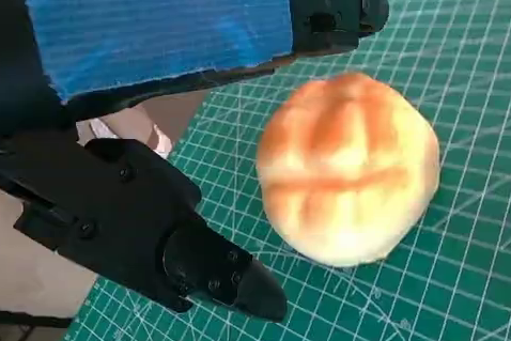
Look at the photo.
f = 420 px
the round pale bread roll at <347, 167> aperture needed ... 72 millimetres
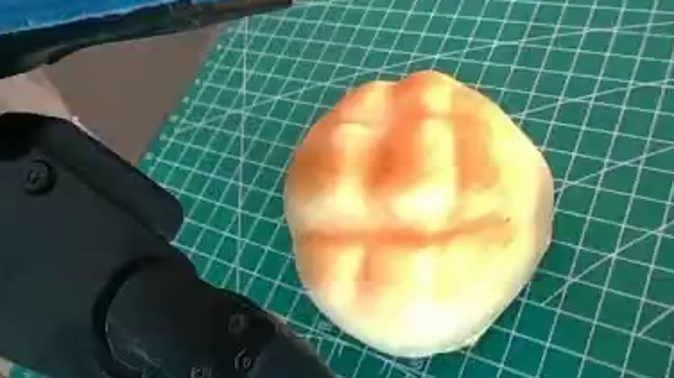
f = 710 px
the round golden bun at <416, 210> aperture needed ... 73 millimetres
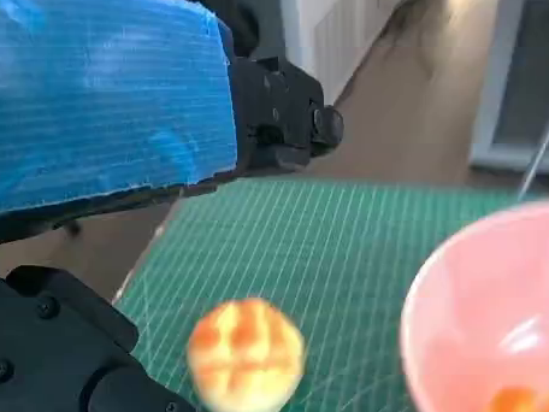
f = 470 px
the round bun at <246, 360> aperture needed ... 75 millimetres
